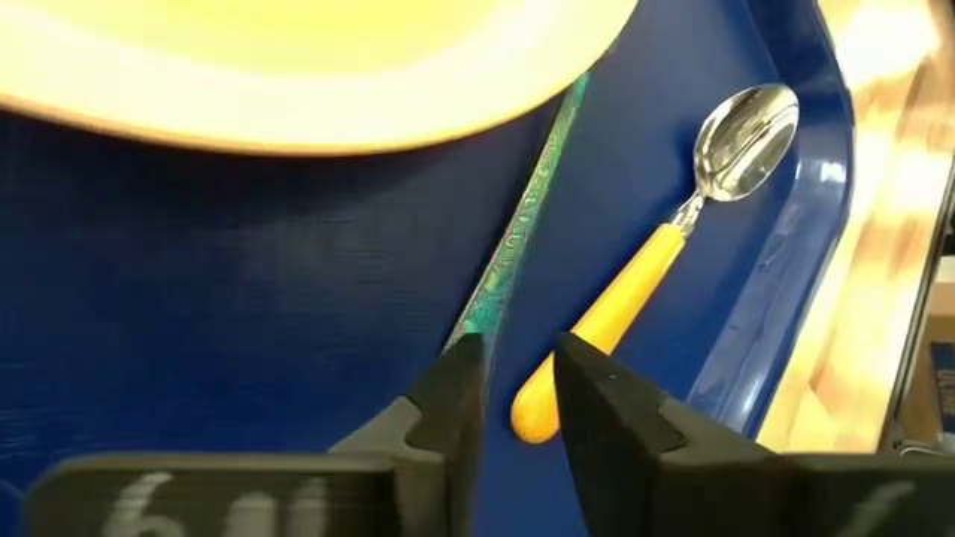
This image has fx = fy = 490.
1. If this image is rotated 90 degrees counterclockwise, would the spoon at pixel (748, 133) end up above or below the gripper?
above
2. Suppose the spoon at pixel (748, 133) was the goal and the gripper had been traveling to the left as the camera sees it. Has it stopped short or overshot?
overshot
